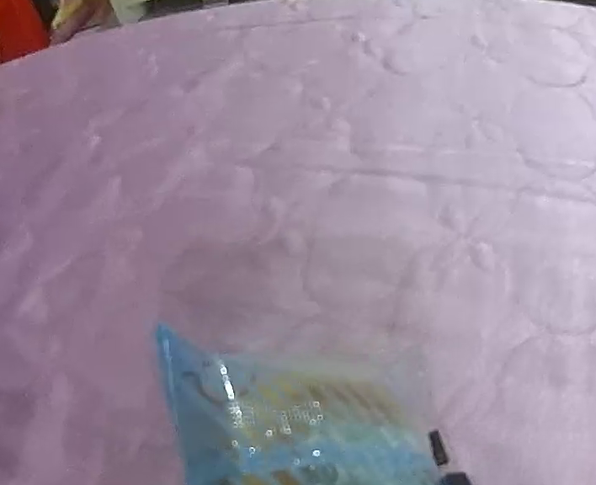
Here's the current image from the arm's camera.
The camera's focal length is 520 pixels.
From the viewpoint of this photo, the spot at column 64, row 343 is 201 mm away.
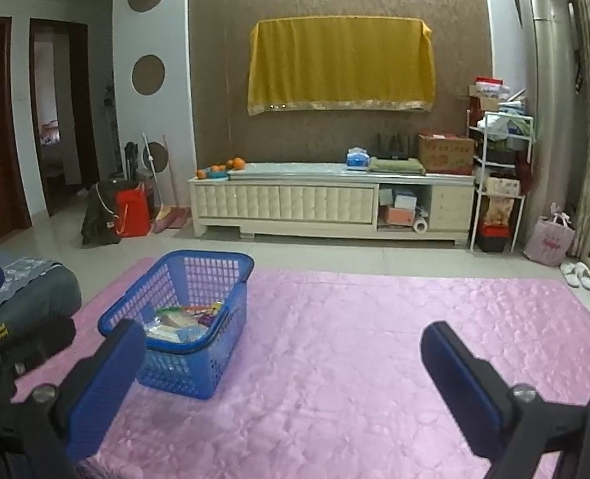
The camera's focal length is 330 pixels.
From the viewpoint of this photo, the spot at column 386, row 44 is 1623 mm away.
